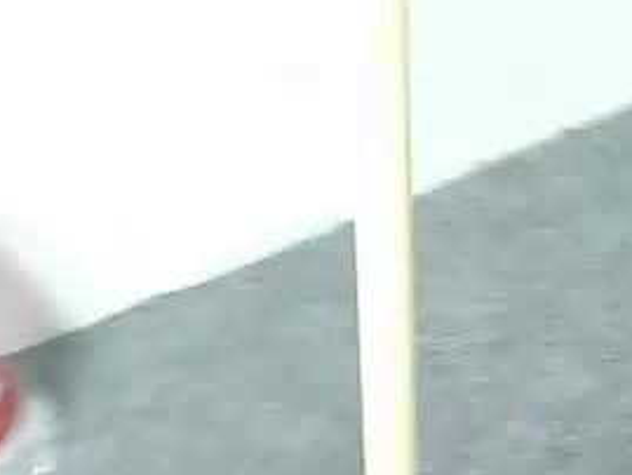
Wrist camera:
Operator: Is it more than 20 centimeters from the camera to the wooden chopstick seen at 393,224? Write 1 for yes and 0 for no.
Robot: 0
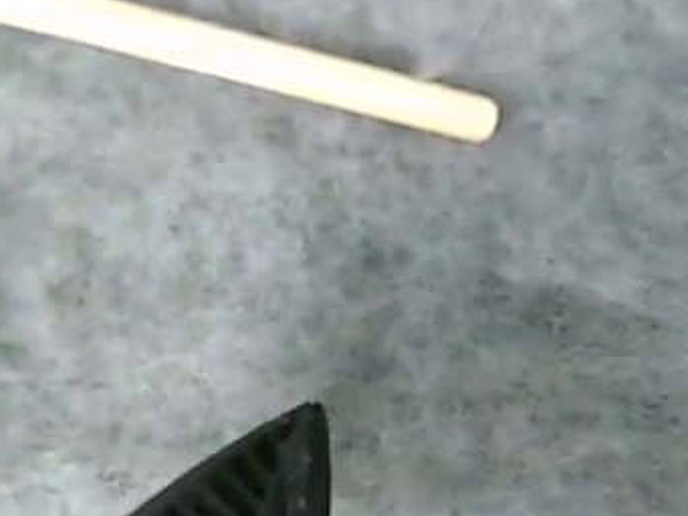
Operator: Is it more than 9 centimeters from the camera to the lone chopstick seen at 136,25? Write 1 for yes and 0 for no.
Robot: 1
